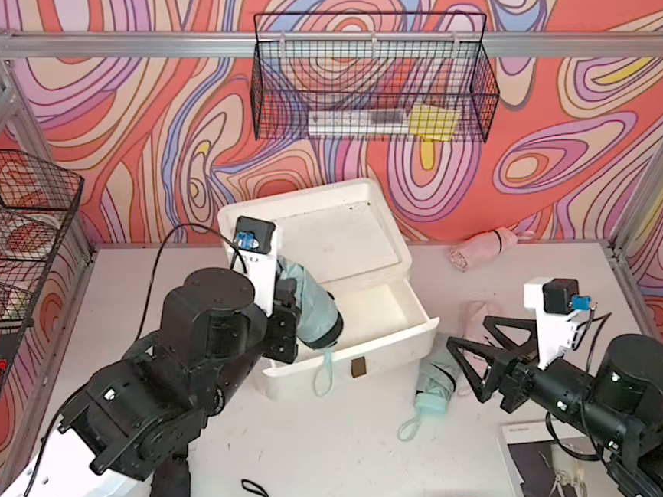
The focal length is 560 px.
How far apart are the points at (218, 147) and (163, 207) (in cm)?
20.5
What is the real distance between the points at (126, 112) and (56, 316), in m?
0.45
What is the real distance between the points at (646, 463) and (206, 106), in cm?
87.9
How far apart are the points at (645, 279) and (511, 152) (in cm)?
40.8
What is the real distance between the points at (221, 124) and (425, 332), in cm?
56.1
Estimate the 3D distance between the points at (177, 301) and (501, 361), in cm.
33.9
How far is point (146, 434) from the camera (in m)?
0.42
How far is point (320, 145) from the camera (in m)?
1.09
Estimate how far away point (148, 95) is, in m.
1.01
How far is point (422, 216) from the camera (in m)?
1.22
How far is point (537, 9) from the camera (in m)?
0.90
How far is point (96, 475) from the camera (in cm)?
40.6
